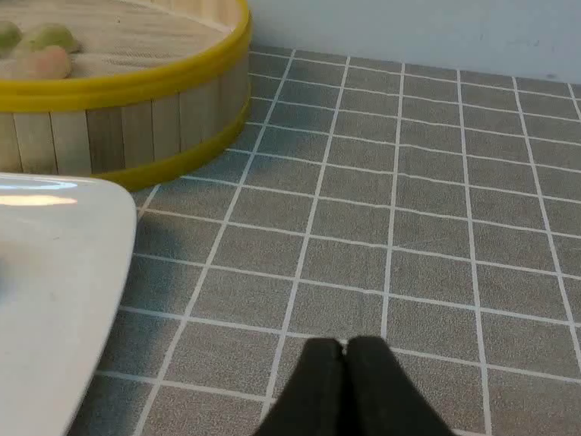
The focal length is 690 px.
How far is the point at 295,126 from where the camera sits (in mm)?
484

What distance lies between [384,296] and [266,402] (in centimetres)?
8.9

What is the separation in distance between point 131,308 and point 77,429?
7.0 cm

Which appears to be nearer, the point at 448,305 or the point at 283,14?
the point at 448,305

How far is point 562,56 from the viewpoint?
1.851 ft

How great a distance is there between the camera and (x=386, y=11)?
1.843 ft

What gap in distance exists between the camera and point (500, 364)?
31.5cm

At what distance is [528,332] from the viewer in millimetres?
333

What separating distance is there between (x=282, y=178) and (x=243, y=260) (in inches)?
3.21

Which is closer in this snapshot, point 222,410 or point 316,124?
point 222,410

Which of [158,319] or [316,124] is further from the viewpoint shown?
[316,124]

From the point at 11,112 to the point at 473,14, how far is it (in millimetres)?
368

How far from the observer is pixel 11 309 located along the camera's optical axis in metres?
0.32

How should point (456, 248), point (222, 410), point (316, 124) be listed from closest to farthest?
point (222, 410) < point (456, 248) < point (316, 124)

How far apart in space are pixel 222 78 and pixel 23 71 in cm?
12.3

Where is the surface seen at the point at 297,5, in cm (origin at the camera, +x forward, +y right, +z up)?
(56.9, 0.6, 17.6)

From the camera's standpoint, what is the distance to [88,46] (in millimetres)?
493

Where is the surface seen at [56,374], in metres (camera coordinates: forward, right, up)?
(0.292, -0.097, -0.065)

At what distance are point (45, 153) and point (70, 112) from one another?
0.093ft

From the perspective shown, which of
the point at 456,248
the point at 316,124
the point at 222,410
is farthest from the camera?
the point at 316,124

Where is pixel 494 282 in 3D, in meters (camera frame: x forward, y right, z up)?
(0.362, 0.108, -0.035)

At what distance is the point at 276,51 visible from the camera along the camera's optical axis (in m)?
0.58

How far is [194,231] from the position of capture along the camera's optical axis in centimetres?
38.2
